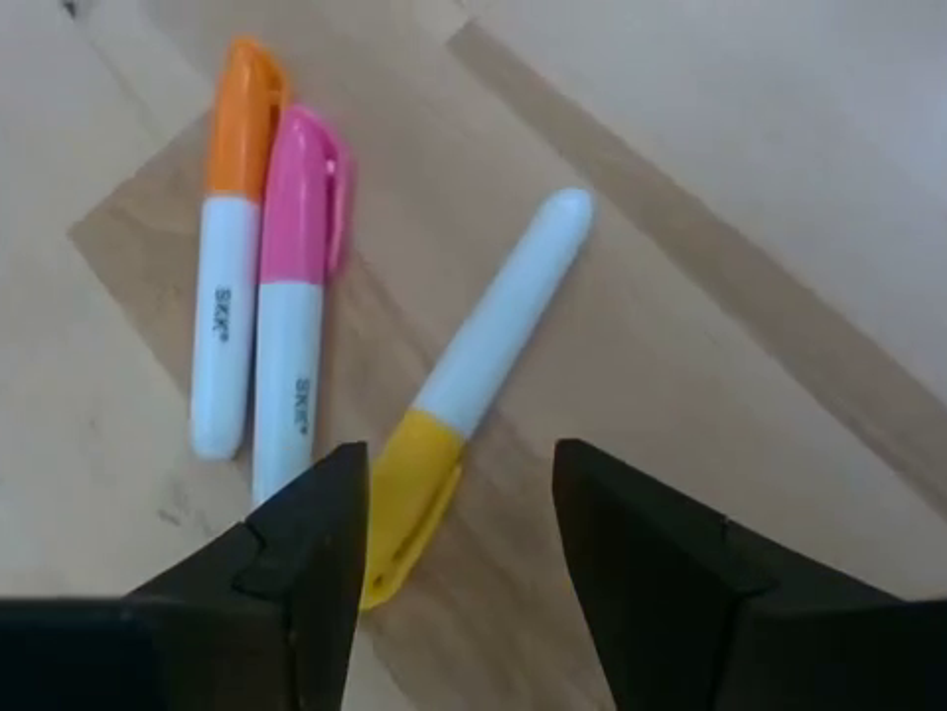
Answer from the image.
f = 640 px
What's the horizontal offset of the yellow cap at x=409, y=510 from the tool tip in this view?
=> 1.0 centimetres left
